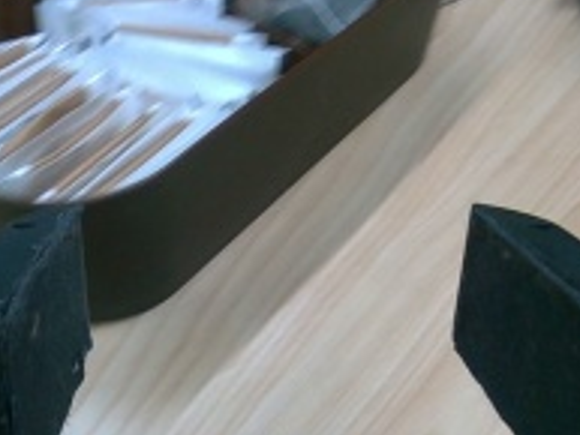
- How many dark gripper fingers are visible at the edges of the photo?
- There are two gripper fingers visible.
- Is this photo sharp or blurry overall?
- Blurry and low-resolution
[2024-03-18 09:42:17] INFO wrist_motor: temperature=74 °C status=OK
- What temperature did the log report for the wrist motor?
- The log reported a wrist motor temperature of 74 °C.
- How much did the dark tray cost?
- Can't tell from the photo
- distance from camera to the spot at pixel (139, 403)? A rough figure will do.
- 20cm.
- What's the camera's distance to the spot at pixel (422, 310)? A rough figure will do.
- 24cm.
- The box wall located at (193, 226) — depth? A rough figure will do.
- 22cm.
